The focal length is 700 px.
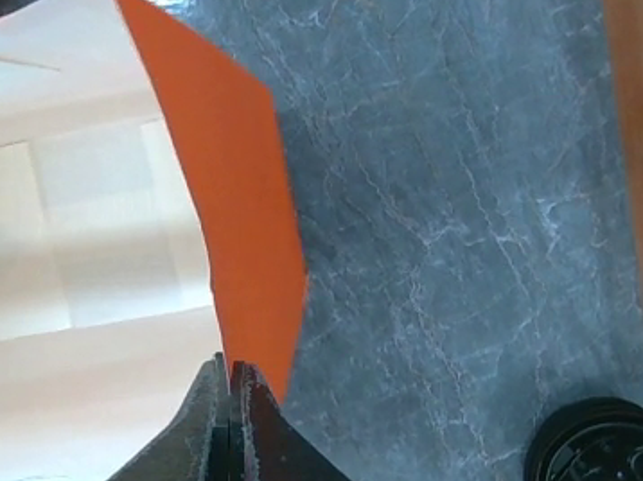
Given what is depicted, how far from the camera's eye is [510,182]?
1.416ft

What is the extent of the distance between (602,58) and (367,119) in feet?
0.461

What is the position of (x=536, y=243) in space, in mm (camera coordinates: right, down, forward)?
(127, 2, 437)

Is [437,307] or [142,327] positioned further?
[437,307]

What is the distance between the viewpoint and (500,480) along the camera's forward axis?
0.449 meters

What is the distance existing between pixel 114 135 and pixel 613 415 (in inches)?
12.37

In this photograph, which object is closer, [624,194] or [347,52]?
[347,52]

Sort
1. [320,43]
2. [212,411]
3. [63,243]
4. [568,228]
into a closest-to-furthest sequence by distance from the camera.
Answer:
1. [212,411]
2. [63,243]
3. [320,43]
4. [568,228]

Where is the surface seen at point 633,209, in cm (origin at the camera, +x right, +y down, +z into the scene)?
(18.3, -1.8, 44.0)

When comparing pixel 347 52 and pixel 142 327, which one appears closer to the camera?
pixel 142 327

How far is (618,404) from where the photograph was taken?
0.421m

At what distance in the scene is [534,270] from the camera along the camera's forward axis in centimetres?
43.9

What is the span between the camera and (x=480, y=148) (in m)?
0.427

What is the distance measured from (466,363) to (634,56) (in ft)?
0.642

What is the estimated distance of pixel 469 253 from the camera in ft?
1.419

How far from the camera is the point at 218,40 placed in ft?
1.315

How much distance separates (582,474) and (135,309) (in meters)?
0.274

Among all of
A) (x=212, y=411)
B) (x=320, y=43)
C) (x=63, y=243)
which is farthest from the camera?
(x=320, y=43)

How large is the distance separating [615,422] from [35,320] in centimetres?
32.7

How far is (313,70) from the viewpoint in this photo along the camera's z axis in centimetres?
41.0

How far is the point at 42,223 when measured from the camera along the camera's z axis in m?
0.357

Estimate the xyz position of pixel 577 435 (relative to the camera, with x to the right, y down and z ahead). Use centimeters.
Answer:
(14.5, 11.1, 41.0)

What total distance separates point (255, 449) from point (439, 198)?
345mm
